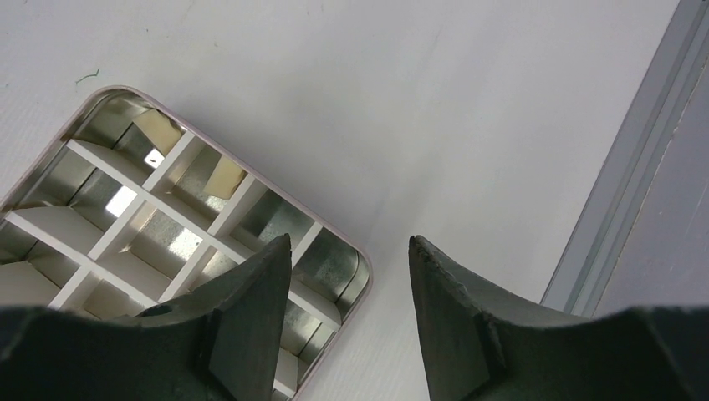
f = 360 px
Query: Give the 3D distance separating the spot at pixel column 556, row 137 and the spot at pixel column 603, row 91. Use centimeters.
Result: 5.9 centimeters.
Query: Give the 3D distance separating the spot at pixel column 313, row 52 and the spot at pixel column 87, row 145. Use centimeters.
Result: 15.3 centimeters.
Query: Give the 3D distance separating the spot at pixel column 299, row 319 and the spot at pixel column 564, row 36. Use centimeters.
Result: 30.5 centimeters.
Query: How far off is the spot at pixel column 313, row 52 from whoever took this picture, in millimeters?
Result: 258 millimeters.
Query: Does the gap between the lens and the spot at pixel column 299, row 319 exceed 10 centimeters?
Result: Yep.
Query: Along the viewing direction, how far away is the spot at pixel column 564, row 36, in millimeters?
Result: 291 millimeters.
